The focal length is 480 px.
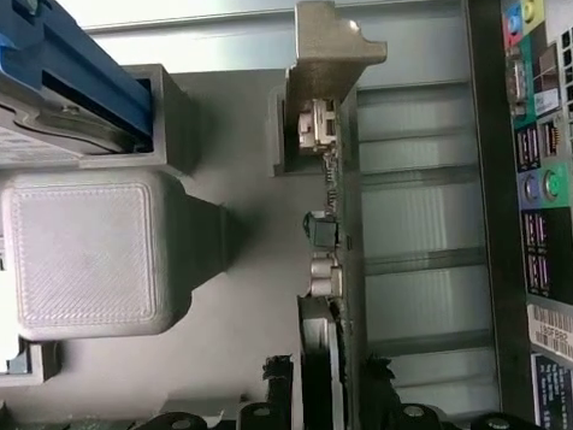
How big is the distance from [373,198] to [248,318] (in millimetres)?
81

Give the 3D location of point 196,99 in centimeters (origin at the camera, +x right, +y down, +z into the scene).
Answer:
(-4.1, -5.3, 22.2)

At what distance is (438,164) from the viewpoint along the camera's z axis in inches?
8.73

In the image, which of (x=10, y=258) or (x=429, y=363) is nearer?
(x=10, y=258)

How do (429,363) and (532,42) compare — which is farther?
(429,363)

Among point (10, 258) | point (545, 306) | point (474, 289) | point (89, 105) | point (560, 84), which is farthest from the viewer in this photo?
point (474, 289)

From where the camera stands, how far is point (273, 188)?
0.22m

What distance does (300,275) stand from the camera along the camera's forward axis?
0.718 ft

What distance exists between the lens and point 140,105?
171 millimetres

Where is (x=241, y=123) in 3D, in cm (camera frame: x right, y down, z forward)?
(-2.1, -4.2, 22.1)

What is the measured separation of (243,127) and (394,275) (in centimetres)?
9.9

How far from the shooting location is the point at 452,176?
221 millimetres

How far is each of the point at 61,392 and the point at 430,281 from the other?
0.18 m

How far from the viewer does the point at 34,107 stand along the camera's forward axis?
0.388ft

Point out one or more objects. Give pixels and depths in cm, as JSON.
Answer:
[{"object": "grey block", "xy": [86, 254], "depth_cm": 8.0}, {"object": "blue-framed drive", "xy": [27, 49], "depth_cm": 9.7}, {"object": "gpu", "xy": [328, 290], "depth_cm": 14.8}]

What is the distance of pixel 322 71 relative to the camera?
0.11m

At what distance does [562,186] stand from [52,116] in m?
0.17

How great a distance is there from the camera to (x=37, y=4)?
3.98 inches
